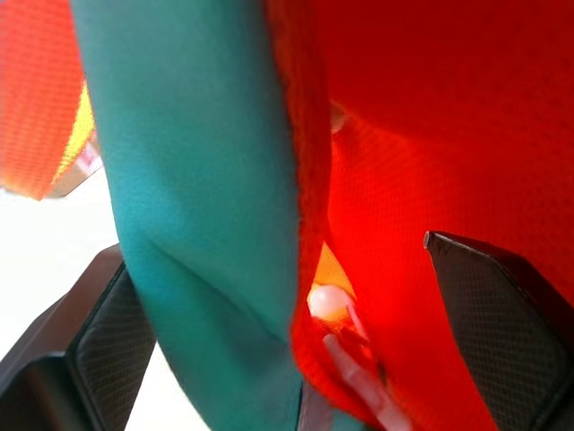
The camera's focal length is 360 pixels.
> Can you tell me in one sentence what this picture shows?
A close-up of red textured fabric and a smooth teal piece of material, with dark gripper fingers at both sides and a bright white area at the lower left.
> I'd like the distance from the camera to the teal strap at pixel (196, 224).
It's 0.067 m away.
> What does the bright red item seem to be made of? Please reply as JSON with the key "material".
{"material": "textured fabric"}
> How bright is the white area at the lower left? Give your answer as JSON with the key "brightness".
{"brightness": "very bright, looking washed out"}
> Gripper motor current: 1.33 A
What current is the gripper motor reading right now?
The gripper motor current reads 1.33 A.
